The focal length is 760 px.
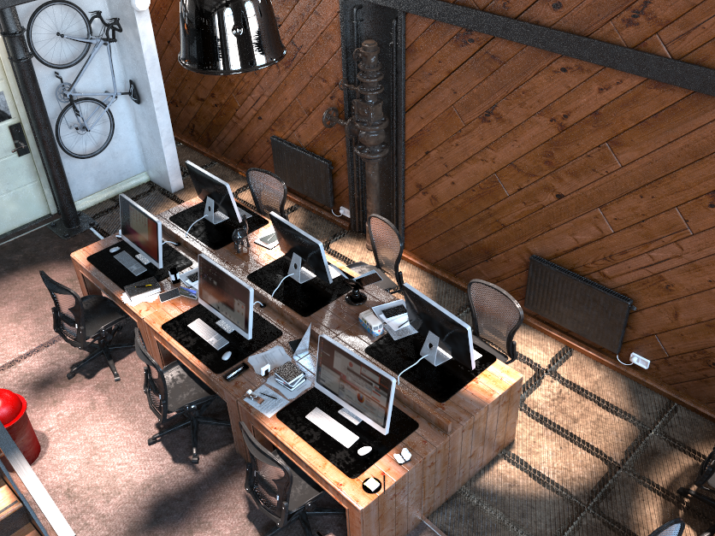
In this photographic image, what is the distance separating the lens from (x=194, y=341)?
247 inches

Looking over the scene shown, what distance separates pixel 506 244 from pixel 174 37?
5317mm

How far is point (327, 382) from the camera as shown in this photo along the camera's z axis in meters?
5.58

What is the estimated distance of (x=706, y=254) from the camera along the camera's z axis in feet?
19.0

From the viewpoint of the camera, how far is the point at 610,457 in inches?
241

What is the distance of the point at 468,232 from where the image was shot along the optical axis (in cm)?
754

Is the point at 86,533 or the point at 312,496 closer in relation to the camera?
the point at 312,496

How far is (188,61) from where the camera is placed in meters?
3.04

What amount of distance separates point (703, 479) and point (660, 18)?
3210mm

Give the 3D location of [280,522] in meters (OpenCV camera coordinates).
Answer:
(-0.53, 1.75, 5.21)

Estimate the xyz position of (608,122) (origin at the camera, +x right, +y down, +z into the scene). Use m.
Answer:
(1.94, -1.13, 5.87)

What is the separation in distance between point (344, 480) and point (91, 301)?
11.1 ft

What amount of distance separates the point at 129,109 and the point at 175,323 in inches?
158

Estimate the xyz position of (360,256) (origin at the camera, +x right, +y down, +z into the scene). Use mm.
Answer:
(34, -124, 8452)

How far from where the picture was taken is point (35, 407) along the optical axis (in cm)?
677

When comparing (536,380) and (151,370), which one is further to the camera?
(536,380)

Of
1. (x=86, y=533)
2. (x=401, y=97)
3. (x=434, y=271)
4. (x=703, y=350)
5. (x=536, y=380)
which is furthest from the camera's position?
(x=434, y=271)

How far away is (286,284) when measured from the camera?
22.5 ft

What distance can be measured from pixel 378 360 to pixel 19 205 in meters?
5.36

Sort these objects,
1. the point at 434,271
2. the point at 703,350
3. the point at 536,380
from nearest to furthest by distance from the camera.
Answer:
the point at 703,350, the point at 536,380, the point at 434,271

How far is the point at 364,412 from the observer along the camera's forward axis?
5.38 m

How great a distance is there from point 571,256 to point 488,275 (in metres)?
1.07
